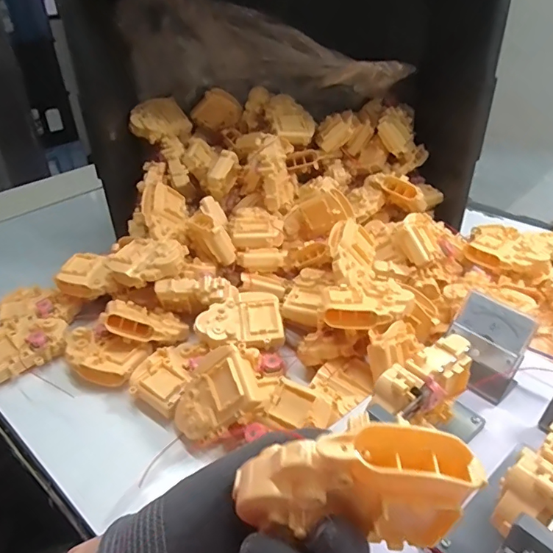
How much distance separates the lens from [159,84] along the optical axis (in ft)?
2.507

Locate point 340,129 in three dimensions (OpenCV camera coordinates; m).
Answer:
(0.097, -0.224, 0.712)

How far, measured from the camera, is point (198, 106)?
29.42 inches

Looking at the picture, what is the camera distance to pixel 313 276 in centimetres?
57.2

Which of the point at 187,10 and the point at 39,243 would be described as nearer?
the point at 187,10

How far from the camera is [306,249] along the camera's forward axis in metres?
0.597

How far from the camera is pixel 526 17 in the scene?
7.318ft

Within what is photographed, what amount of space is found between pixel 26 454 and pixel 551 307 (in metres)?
0.604

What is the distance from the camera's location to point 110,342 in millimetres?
531

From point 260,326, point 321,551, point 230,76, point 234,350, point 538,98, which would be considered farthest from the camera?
point 538,98

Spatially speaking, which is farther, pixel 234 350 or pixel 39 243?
pixel 39 243

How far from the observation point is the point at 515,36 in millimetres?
2278

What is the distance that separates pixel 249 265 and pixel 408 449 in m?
0.414

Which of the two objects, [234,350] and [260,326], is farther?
[260,326]

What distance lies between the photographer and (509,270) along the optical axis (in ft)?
2.022

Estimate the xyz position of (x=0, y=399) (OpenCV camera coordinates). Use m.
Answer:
(-0.303, 0.135, 0.510)

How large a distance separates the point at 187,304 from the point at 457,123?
1.557 feet

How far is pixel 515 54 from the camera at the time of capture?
231.8 centimetres

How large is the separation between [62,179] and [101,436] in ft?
2.168

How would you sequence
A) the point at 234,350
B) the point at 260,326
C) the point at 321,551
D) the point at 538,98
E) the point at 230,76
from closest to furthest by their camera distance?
1. the point at 321,551
2. the point at 234,350
3. the point at 260,326
4. the point at 230,76
5. the point at 538,98

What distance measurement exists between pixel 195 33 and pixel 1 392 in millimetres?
541

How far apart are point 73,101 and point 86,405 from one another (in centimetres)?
174.2

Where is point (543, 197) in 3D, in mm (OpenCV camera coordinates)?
(532, -157, 923)
